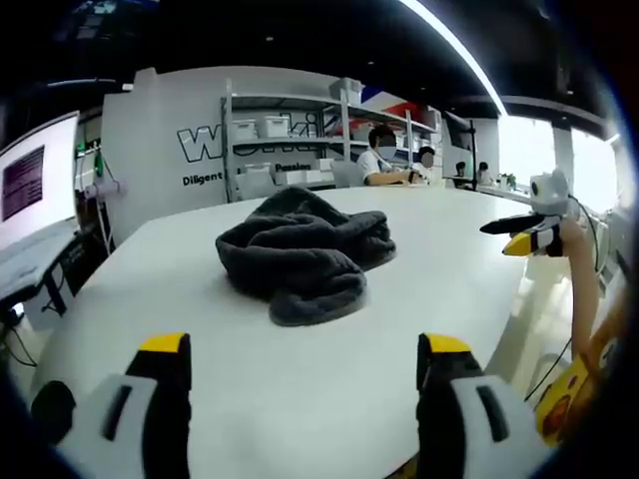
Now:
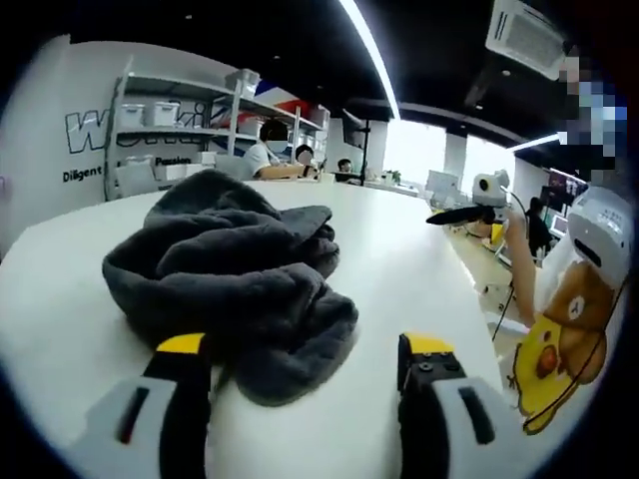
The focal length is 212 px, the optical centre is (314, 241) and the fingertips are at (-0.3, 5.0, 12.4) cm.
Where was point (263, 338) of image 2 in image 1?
[289, 286]
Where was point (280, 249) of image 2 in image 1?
[323, 240]
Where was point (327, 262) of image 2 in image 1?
[378, 257]
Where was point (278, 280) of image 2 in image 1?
[304, 254]
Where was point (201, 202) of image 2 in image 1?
[285, 208]
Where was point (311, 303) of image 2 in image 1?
[330, 274]
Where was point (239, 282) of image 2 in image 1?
[282, 253]
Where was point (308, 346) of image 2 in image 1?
[316, 299]
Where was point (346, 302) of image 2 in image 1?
[357, 280]
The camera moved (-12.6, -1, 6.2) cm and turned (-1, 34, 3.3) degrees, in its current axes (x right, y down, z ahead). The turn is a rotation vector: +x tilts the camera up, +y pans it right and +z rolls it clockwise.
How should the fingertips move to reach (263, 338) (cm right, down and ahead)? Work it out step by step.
In image 1: (289, 286)
Lens distortion: small
With the camera's turn undone = (289, 286) rotated by (1, -34, -3.3) degrees = (136, 301)
Parallax in x = 136 - 263 = -127 px
Pixels from centre = 136 - 314 = -178 px
Depth = (focal length · move right - pixels from centre · move ahead) / parallax = (212 · (-12.6) - (-178) · 6.2) / (-127) = (-2671.2 - (-1103.6)) / (-127) = -1567.6 / (-127) = 12.3 cm
Right of the camera ≈ -3.3 cm
Down from the camera ≈ 6.2 cm
From the fingertips = (right, down, depth) - fingertips = (-3.3, 6.2, 12.3) - (-0.3, 5.0, 12.4) = (-3.0, 1.2, -0.1) cm
Would the fingertips close on that exact spot? maybe
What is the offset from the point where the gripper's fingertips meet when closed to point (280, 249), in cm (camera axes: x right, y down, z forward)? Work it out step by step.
In image 1: (323, 240)
Lens distortion: small
With the camera's turn undone = (323, 240) rotated by (1, -34, -3.3) degrees = (184, 239)
Parallax in x = 184 - 280 = -96 px
Pixels from centre = 184 - 314 = -130 px
Depth = (focal length · move right - pixels from centre · move ahead) / parallax = (212 · (-12.6) - (-130) · 6.2) / (-96) = (-2671.2 - (-806)) / (-96) = -1865.2 / (-96) = 19.4 cm
Right of the camera = (x - centre x) · depth / focal length = (280 - 314) · 19.4 / 212 = -3.1 cm
Down from the camera = (y - centre y) · depth / focal length = (249 - 241) · 19.4 / 212 = 0.7 cm
From the fingertips = (right, down, depth) - fingertips = (-3.1, 0.7, 19.4) - (-0.3, 5.0, 12.4) = (-2.8, -4.3, 7.0) cm
Would the fingertips close on that exact spot? no
